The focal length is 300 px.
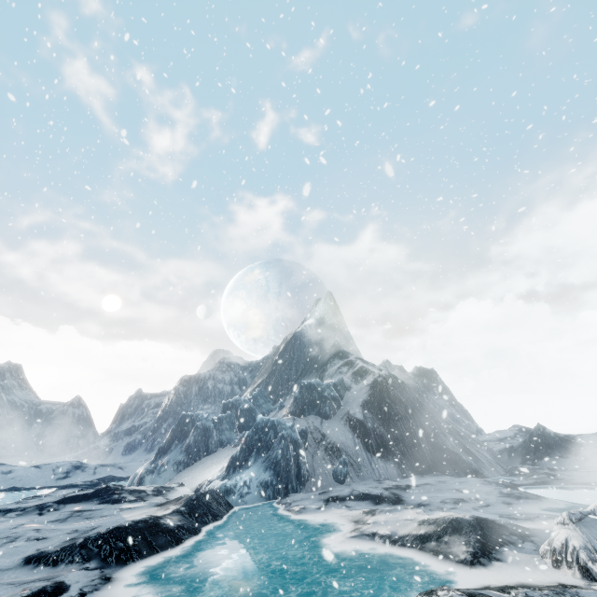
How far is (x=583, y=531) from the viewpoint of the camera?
29.0ft

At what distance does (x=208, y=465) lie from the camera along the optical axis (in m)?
30.6

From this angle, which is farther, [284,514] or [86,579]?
[284,514]

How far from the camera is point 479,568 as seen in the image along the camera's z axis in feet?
28.8

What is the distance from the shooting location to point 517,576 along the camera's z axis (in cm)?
827

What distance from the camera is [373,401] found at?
33031mm

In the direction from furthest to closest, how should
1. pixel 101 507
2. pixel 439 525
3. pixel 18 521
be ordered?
pixel 101 507
pixel 18 521
pixel 439 525

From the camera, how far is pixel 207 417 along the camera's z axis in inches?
1486

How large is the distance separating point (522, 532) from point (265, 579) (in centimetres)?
921

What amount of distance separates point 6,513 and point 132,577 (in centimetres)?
1601

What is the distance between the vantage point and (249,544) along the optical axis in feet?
43.2

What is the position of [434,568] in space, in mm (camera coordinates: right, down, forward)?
(4206, 8368, 9250)

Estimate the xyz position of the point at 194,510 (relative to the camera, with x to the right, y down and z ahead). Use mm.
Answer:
(-5619, 11464, 16125)

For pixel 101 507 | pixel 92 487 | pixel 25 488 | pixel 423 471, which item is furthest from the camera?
pixel 25 488

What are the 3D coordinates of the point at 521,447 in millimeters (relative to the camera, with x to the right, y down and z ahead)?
(25166, 16760, 33625)

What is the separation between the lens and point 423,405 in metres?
33.8

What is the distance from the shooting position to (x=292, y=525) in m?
15.4

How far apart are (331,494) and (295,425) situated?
9.45 m

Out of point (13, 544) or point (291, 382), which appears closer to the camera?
point (13, 544)

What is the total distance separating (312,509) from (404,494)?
20.6ft

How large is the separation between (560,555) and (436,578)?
11.6 ft

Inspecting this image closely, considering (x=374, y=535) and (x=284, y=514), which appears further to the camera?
(x=284, y=514)

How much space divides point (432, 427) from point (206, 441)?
25.0 metres
